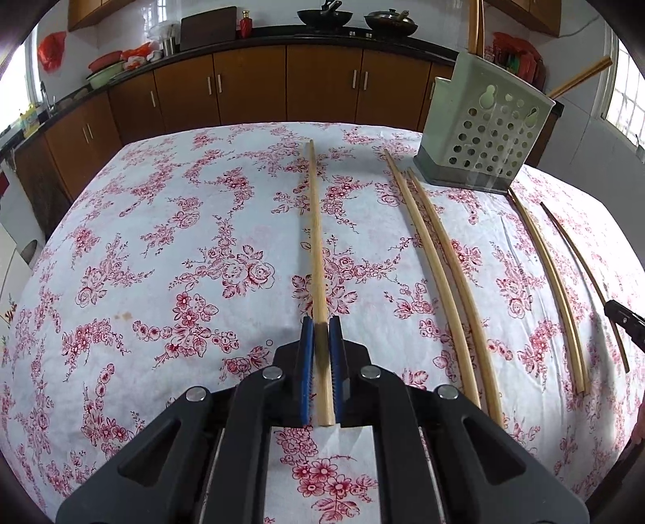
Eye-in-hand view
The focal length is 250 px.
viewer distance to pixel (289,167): 0.23 m
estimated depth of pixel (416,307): 0.15 m
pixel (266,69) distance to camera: 0.97 m
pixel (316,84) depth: 1.06 m
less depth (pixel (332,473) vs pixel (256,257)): pixel (332,473)
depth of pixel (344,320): 0.14 m
